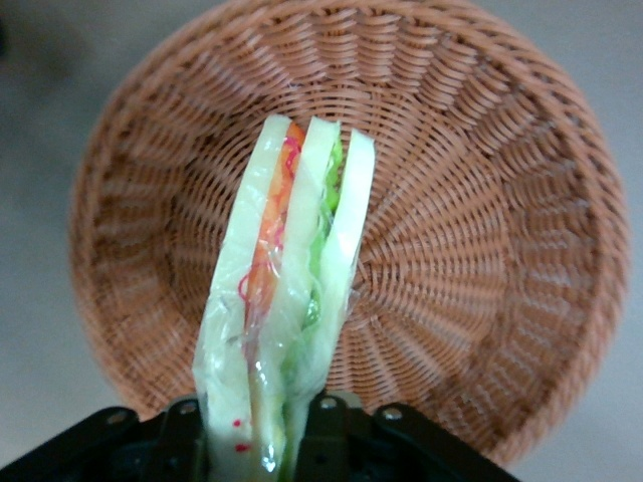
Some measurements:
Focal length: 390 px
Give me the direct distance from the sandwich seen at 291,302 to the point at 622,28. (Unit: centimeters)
24.2 centimeters

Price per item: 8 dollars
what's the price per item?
The price per item is 8 dollars.

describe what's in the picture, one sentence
A black gripper is holding a wrapped white-bread sandwich with orange and green filling above a brown wicker basket on a grey surface.

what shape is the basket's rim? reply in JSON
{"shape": "round"}

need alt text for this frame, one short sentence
A gripper holds a plastic-wrapped sandwich over a round woven basket.

